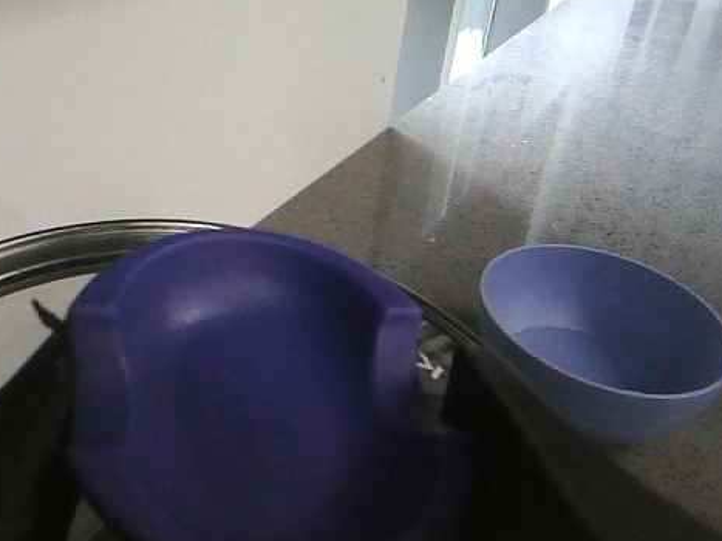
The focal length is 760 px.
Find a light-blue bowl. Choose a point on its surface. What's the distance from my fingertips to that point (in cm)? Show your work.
Where the fingertips would meet: pixel (272, 394), depth ≈ 11.6 cm
Light-blue bowl: pixel (611, 340), depth ≈ 52.9 cm
Forward = object depth - fingertip depth = 52.9 - 11.6 = 41.3 cm
Right of the fingertips ≈ 23.2 cm
Down from the fingertips ≈ 7.9 cm
Straight-line distance = sqrt(forward^2 + right^2 + down^2) = sqrt(41.3^2 + 23.2^2 + 7.9^2) = 48.0 cm
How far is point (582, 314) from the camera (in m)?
0.544
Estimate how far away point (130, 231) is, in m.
0.207
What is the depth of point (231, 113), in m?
0.555
